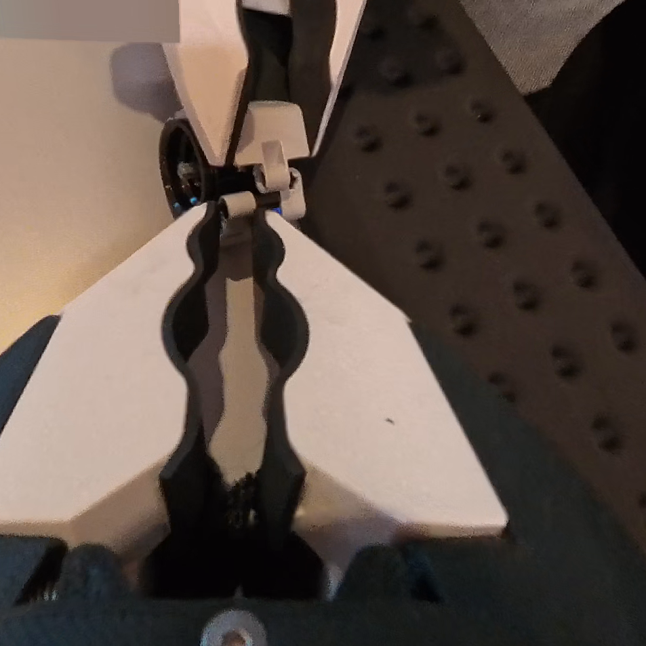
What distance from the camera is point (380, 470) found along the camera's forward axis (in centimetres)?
7.3

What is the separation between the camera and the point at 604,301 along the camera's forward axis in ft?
0.605

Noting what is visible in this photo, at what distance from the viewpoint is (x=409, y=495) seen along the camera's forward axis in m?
0.071

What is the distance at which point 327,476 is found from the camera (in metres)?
0.071

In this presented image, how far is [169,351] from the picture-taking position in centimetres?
8.5

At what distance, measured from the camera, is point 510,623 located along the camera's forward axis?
0.201ft

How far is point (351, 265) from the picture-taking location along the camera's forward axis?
16.8 centimetres

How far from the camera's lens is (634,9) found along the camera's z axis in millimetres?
239

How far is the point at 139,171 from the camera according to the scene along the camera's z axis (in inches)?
6.70
